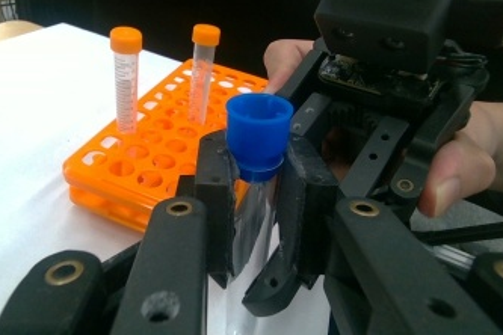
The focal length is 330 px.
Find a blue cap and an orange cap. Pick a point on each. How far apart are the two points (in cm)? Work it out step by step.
Blue cap: pixel (249, 129), depth ~ 8.7 cm
Orange cap: pixel (124, 36), depth ~ 21.6 cm
Offset in the image plane ~ 9.9 cm
Depth offset = 21.6 - 8.7 = 12.9 cm
Straight-line distance = sqrt(offset in the image plane**2 + depth offset**2) = sqrt(9.9**2 + 12.9**2) = 16.3 cm
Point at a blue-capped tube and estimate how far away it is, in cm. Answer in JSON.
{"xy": [251, 104], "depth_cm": 9.9}
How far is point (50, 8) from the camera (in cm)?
128.1
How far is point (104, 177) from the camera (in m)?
0.224
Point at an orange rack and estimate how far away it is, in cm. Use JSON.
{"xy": [123, 171], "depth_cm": 24.2}
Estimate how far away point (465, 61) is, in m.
0.128
